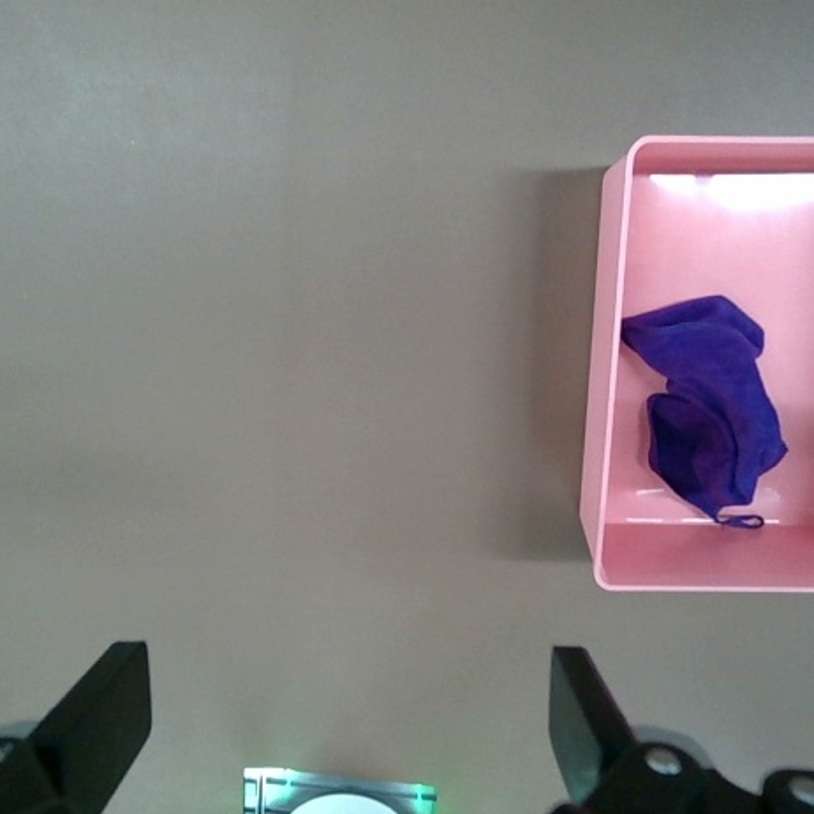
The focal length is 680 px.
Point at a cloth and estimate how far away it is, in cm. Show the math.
Position in the image: (710, 406)
Edge pixels: (684, 302), (731, 505)
Span in the image = √((731 − 684)² + (505 − 302)²) = 208 px
True span ≈ 16.3 cm
Distance = focal length × true span / span in the image = 680 × 16.3 / 208 = 53.3 cm
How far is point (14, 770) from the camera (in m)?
0.103
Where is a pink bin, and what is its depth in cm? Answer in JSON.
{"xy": [610, 377], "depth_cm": 47.5}
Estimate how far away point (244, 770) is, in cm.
69.4
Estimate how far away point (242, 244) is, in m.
0.554
